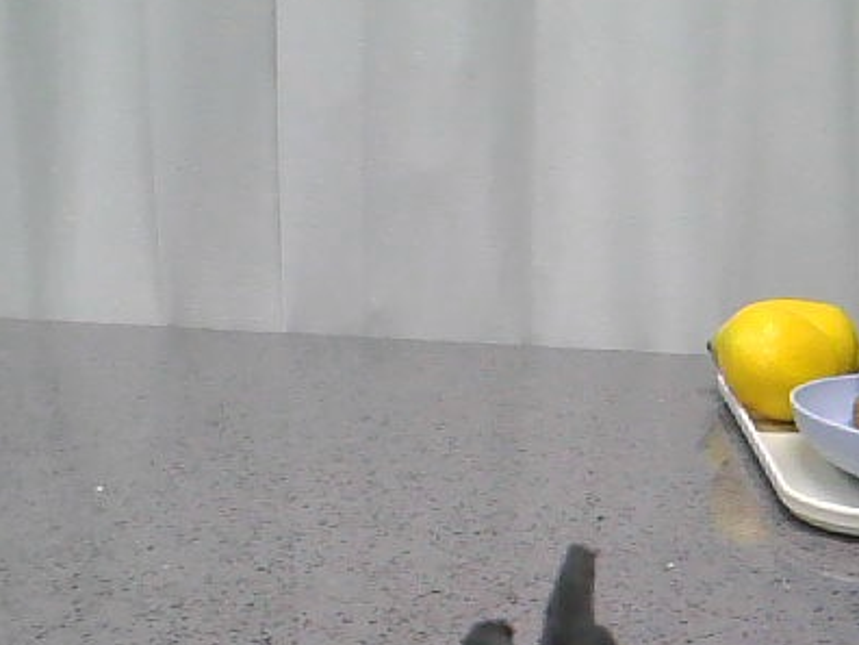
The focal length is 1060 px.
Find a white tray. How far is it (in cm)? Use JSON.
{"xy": [816, 504], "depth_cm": 45.3}
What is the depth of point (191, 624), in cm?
35.9
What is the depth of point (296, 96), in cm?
73.5
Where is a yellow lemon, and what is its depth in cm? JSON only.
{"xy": [768, 348], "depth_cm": 58.9}
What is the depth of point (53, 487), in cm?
48.0
